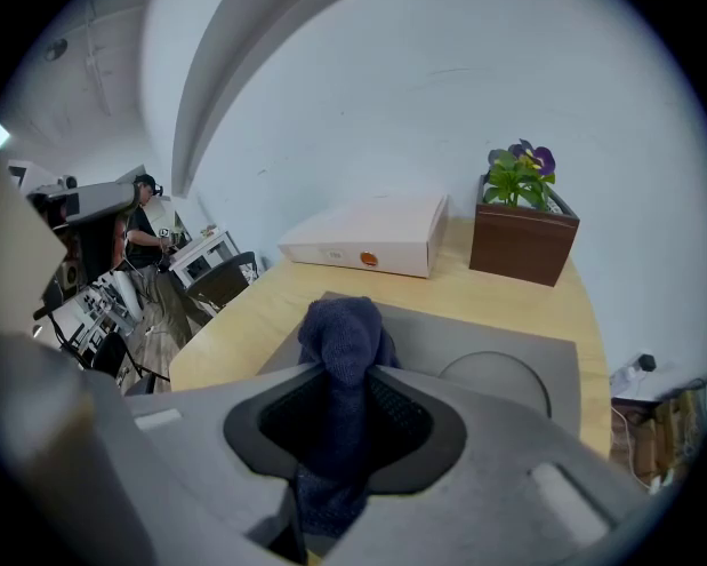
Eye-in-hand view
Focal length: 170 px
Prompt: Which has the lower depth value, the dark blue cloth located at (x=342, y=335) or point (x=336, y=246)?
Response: dark blue cloth located at (x=342, y=335)

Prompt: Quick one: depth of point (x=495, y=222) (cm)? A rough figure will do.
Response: 17

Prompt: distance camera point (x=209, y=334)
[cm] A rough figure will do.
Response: 28

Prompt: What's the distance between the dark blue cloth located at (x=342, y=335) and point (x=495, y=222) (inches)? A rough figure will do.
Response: 8

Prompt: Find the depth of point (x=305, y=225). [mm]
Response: 393

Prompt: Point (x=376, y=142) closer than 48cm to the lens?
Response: Yes.

